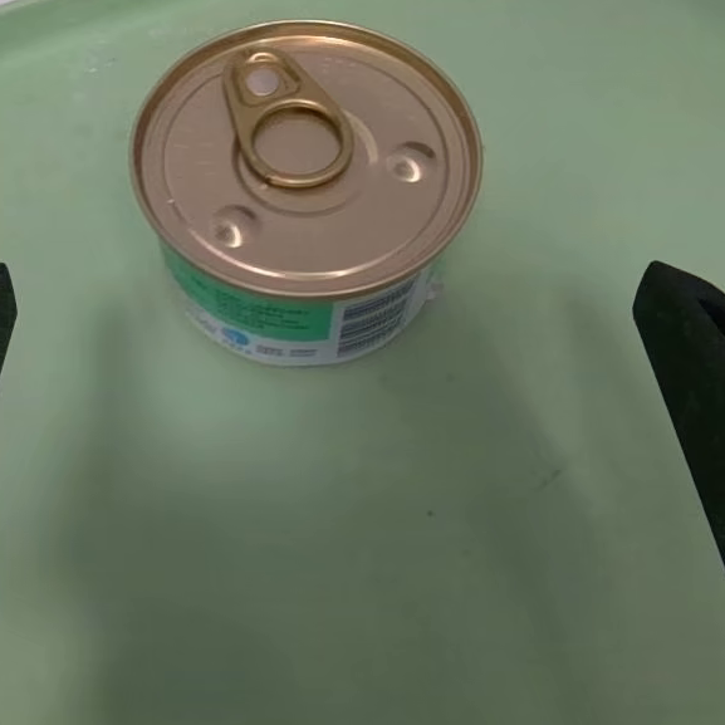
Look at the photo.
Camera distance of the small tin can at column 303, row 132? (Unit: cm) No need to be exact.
16 centimetres
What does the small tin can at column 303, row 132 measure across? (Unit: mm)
66 millimetres
